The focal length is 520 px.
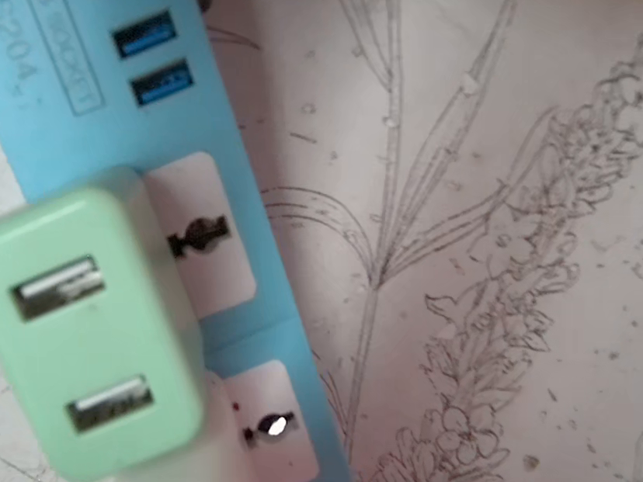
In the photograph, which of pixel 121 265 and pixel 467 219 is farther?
pixel 467 219

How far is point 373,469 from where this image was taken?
177mm

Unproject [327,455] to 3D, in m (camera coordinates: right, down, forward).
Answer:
(0.001, 0.050, 0.129)

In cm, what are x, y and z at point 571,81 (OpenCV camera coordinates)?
(7.0, -4.2, 17.4)

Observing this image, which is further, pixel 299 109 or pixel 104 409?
pixel 299 109

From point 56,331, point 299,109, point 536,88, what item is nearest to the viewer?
point 56,331

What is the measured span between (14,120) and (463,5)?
122 mm

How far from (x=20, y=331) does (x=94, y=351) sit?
10 mm

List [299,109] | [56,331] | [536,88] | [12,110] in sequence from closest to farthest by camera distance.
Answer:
[56,331], [12,110], [299,109], [536,88]

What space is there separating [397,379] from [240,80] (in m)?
0.10

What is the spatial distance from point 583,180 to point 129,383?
156 mm

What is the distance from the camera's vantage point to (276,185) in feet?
0.50

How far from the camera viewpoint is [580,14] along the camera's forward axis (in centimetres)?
17.1

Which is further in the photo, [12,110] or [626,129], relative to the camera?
[626,129]

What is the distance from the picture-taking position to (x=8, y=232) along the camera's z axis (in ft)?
0.21

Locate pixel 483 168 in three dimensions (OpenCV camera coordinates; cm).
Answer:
(4.6, -1.9, 17.0)

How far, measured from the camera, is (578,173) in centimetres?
18.0

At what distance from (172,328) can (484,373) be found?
134 millimetres

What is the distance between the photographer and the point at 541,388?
190 mm

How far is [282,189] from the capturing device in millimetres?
153

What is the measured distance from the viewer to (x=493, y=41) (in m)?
0.17

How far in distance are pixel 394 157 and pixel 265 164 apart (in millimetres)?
38

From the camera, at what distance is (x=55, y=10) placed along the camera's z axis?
0.10m
